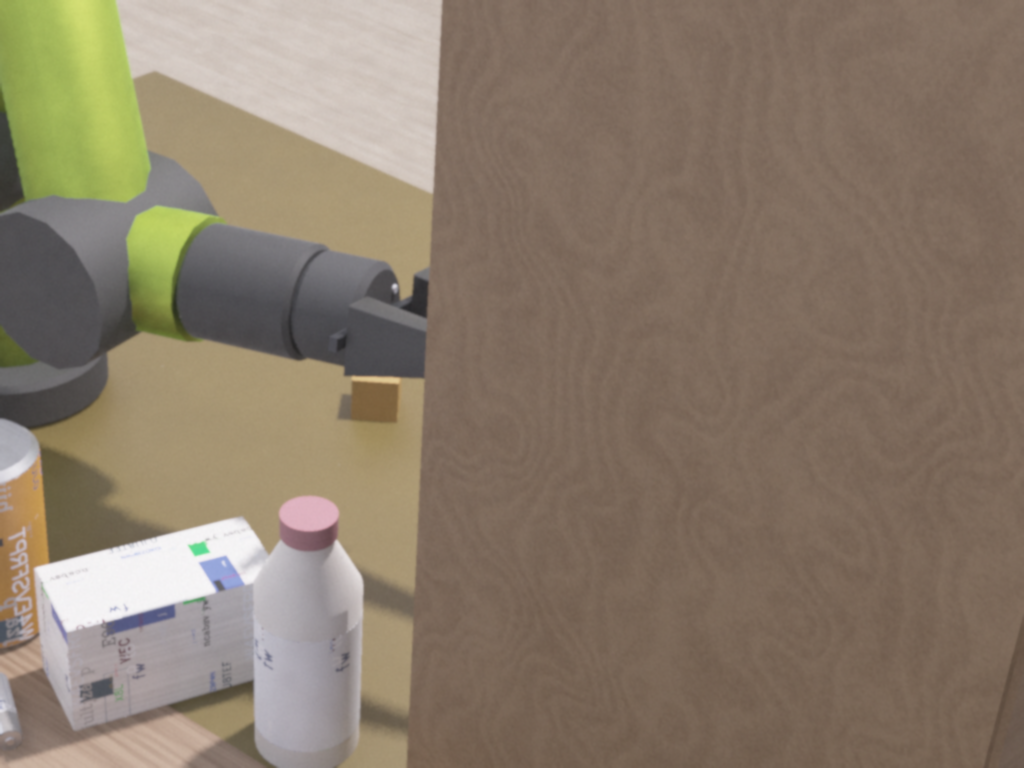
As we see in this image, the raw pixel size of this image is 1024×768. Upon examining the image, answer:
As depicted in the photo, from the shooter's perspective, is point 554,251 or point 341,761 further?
point 341,761

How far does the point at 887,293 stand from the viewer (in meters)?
0.640

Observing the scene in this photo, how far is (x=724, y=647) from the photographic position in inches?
30.01

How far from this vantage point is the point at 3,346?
1286mm

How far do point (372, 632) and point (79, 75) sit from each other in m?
0.366

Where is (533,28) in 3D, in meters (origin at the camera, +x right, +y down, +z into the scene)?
(0.008, -0.134, 0.727)

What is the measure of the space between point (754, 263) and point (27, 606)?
0.576m

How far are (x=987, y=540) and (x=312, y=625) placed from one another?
0.436m

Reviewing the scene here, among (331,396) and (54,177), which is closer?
(54,177)

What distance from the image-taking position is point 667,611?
2.564 feet

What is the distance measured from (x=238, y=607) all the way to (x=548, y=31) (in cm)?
45.7

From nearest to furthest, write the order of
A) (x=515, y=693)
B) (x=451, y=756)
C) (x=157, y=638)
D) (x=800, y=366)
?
(x=800, y=366) < (x=515, y=693) < (x=451, y=756) < (x=157, y=638)

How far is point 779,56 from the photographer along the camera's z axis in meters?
0.641

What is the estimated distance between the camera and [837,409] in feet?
2.212

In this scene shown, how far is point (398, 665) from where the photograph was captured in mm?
1117

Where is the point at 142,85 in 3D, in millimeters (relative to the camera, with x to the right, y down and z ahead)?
(-342, -276, 1781)

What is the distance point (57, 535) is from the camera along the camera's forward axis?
3.939 feet

